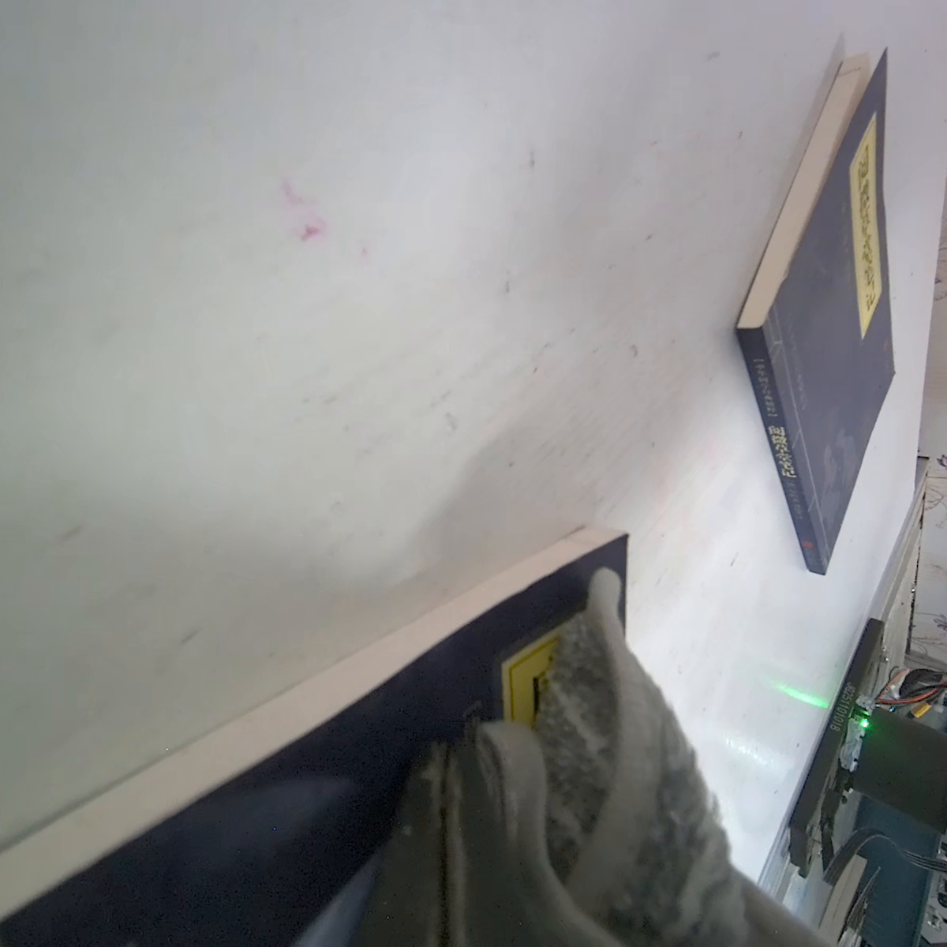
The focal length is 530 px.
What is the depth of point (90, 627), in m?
0.064
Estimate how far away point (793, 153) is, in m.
0.183
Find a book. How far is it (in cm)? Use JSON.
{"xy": [815, 317], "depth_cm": 20.4}
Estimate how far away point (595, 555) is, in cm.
12.3
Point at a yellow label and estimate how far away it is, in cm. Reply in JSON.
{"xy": [862, 166], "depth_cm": 21.2}
